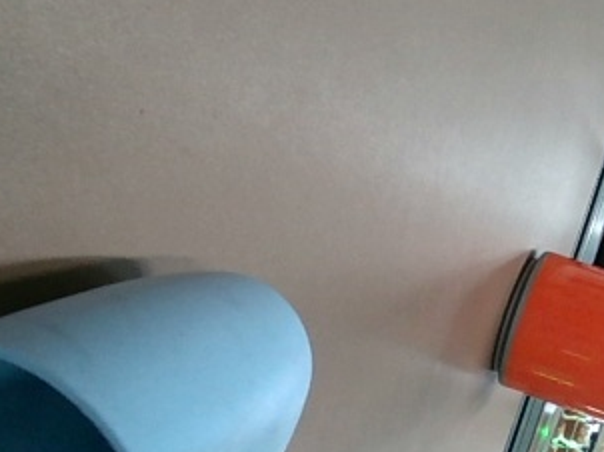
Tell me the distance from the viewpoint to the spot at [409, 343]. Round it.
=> about 55 centimetres
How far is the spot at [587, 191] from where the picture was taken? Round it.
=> about 126 centimetres
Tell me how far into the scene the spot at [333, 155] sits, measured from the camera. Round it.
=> about 34 centimetres
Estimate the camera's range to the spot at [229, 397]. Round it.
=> about 18 centimetres
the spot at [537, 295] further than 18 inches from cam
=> yes
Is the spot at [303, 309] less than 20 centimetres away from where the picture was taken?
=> no
